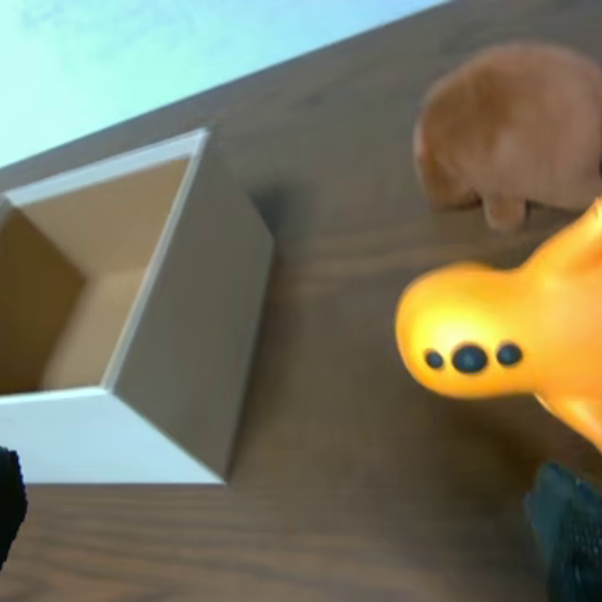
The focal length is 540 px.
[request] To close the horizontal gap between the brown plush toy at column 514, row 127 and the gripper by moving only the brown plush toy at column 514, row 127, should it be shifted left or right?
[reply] Left.
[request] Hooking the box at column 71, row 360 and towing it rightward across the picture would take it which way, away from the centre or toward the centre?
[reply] Toward the centre.
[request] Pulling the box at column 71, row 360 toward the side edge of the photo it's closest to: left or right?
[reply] Left.
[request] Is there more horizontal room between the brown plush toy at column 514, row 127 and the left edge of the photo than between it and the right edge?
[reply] Yes.
